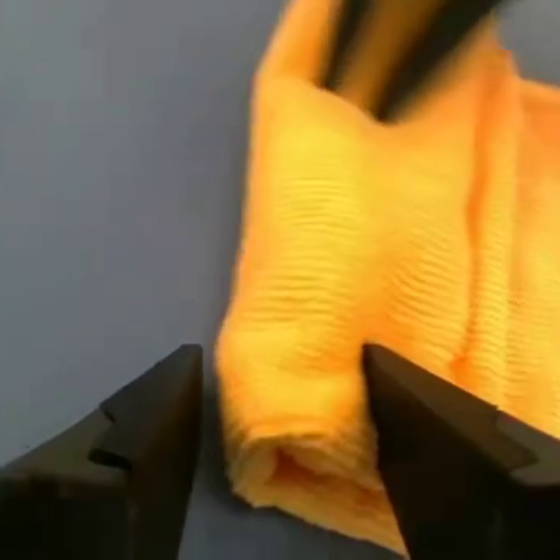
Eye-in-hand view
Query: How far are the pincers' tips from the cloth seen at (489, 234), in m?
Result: 0.067 m
